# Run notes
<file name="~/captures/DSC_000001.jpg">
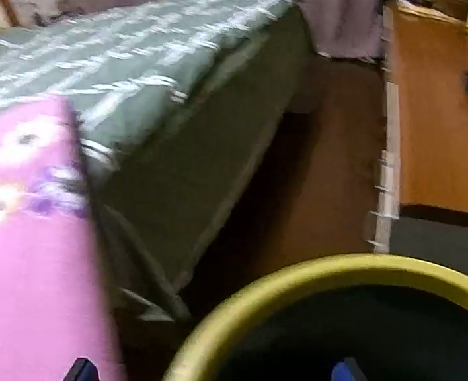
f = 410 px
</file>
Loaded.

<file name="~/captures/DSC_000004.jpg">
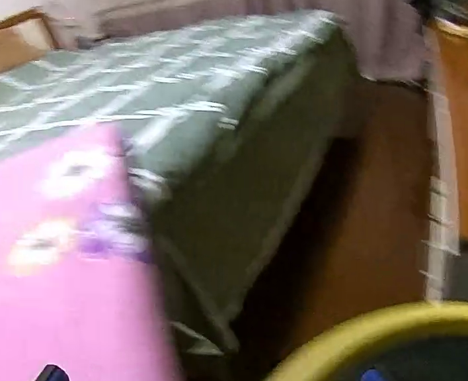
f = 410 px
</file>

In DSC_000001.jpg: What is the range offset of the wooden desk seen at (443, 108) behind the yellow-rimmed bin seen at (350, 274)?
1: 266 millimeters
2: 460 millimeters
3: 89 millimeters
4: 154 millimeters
2

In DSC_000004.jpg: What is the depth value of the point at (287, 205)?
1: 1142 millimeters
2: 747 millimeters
1

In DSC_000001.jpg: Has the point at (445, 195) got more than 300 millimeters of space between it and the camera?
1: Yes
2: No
1

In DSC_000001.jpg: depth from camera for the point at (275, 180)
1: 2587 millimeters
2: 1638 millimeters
2

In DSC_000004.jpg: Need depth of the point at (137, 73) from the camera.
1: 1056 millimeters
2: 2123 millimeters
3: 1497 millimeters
3

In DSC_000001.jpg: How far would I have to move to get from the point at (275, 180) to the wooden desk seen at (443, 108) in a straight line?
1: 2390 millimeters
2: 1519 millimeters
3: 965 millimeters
3

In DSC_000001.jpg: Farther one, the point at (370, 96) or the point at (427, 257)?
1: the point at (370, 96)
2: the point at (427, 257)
1

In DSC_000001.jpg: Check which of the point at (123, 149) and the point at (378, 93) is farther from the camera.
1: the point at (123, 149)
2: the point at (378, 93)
2

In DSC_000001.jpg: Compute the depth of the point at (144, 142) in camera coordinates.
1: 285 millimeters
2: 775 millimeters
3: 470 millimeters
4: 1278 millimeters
2

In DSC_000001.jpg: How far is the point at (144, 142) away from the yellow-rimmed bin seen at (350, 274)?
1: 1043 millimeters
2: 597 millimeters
2

